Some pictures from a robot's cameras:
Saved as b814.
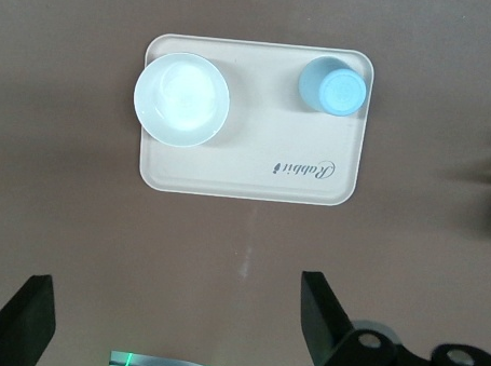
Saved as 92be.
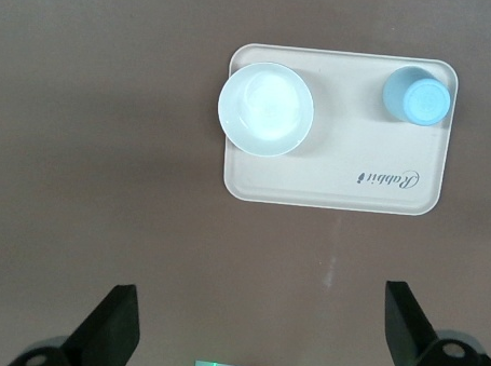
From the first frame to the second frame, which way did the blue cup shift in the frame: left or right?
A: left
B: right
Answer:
B
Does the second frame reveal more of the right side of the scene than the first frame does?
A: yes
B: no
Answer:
B
